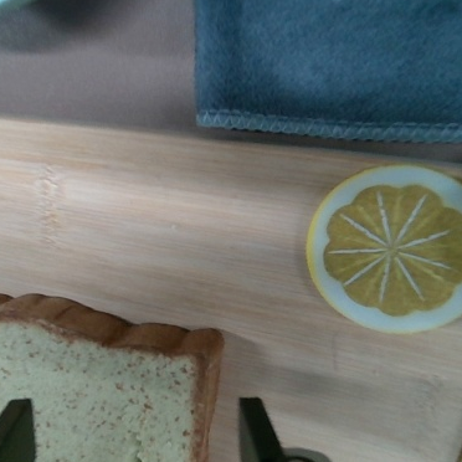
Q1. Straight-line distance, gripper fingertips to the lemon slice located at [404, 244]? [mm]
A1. That's about 107 mm.

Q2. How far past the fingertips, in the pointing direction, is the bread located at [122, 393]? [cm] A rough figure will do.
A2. 4 cm along the approach axis.

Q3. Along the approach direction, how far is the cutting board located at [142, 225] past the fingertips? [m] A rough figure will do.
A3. Around 0.04 m forward.

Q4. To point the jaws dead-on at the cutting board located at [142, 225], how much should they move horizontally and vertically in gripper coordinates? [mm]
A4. You'd move 1 mm right and 62 mm up.

